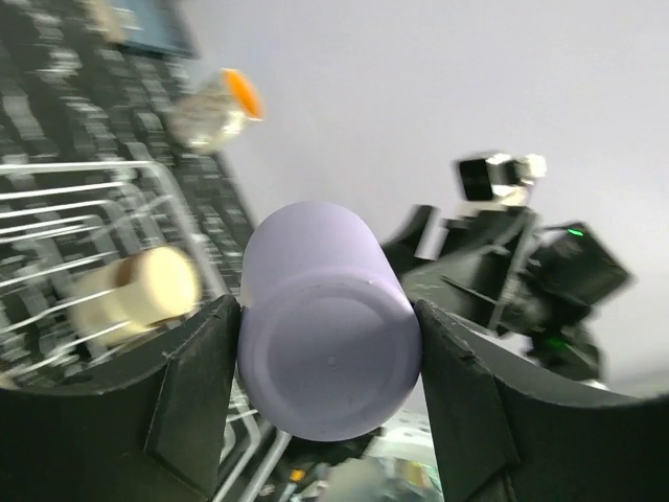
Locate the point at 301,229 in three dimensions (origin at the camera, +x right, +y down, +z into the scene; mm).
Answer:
(-13, -10, 158)

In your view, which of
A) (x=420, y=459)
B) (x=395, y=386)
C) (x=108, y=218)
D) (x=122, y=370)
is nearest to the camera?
(x=122, y=370)

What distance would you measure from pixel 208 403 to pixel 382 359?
5.3 centimetres

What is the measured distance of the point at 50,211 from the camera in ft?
1.325

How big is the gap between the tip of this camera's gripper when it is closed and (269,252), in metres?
0.030

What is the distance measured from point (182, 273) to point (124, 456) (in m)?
0.331

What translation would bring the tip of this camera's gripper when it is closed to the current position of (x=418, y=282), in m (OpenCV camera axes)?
(0.057, 0.000, 0.125)

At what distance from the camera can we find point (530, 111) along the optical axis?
0.668 metres

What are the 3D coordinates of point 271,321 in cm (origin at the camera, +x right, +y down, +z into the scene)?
(-1.9, 2.0, 12.2)

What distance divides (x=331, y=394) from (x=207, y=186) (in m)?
0.598

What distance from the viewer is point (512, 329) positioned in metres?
0.384

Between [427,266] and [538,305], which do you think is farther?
[538,305]

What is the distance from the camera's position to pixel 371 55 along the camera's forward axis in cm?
71.0

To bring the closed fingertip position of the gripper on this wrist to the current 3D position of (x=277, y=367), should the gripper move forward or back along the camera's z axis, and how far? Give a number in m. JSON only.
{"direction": "back", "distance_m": 0.024}

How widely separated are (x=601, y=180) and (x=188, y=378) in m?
0.761

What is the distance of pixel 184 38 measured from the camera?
75.5cm

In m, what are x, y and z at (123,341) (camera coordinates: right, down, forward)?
(-0.194, 0.079, 0.370)

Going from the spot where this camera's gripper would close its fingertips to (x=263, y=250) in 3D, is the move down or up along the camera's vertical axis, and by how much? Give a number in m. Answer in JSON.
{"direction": "up", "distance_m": 0.021}

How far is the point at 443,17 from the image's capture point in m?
0.666

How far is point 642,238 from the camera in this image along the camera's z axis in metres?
0.676

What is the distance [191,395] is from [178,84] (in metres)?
0.739

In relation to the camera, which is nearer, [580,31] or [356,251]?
[356,251]

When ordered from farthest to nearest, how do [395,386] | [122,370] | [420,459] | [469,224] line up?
[420,459], [469,224], [395,386], [122,370]

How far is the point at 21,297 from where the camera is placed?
13.75 inches

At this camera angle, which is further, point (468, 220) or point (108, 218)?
point (108, 218)

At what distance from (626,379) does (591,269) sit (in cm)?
55.6

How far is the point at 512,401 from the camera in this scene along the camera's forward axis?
7.0 cm
